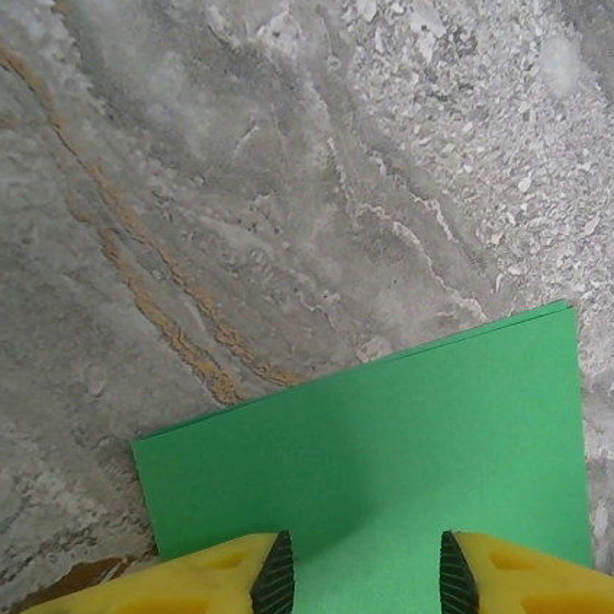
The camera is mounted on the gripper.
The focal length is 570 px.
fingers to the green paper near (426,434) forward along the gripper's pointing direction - 2.3 centimetres
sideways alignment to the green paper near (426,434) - 1.1 centimetres to the right
